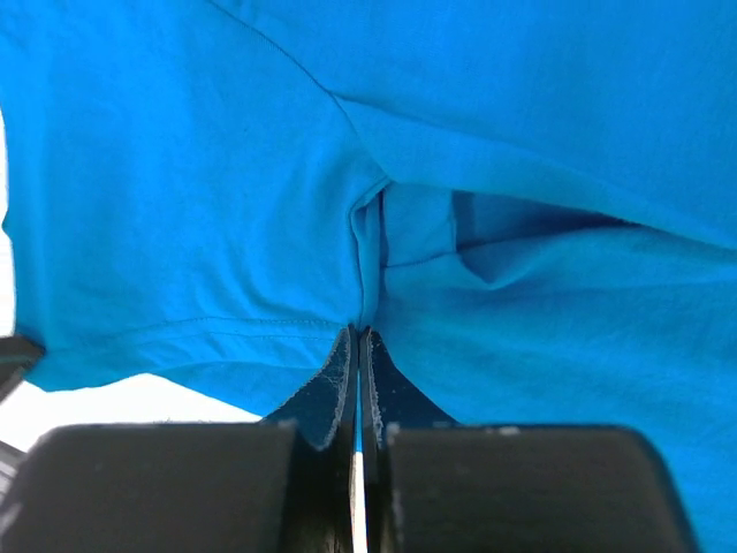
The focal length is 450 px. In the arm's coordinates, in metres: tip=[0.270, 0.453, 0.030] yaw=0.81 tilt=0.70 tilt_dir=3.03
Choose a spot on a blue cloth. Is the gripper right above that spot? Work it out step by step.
Blue cloth: pixel (495, 183)
Going straight down, the gripper lands at: (367, 334)
Offset right in the picture: about 0.040 m
Offset up in the picture: about 0.053 m
Picture right, in the arm's axes = (cos(yaw), sin(yaw)) = (cos(0.81), sin(0.81)) = (0.689, 0.724)
Picture up, in the arm's axes = (-sin(yaw), cos(yaw)) = (-0.724, 0.689)
Move = offset right * picture right + offset up * picture up = 0.040 * (0.689, 0.724) + 0.053 * (-0.724, 0.689) = (-0.011, 0.065) m
Goal = tip + move = (0.270, 0.453) + (-0.011, 0.065) = (0.259, 0.518) m
Distance to move = sqrt((-0.011)^2 + 0.065^2) = 0.066 m
Lined up (within 0.02 m)? 0.066 >= 0.02, so no
